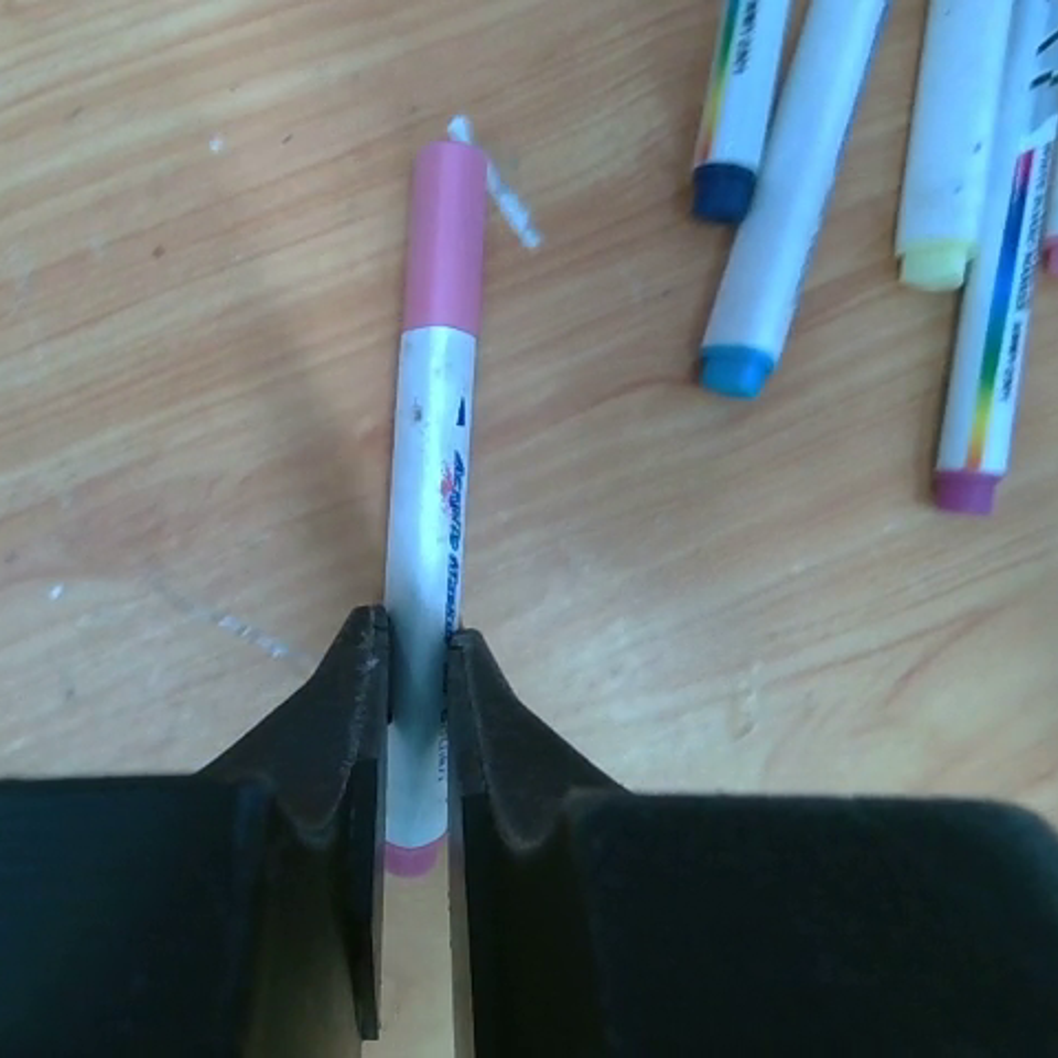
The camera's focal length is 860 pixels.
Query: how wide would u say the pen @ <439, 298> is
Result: 1.2 cm
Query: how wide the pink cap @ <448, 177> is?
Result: 1.2 cm
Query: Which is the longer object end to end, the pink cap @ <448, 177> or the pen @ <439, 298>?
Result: The pen
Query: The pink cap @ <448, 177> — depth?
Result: 13.8 cm
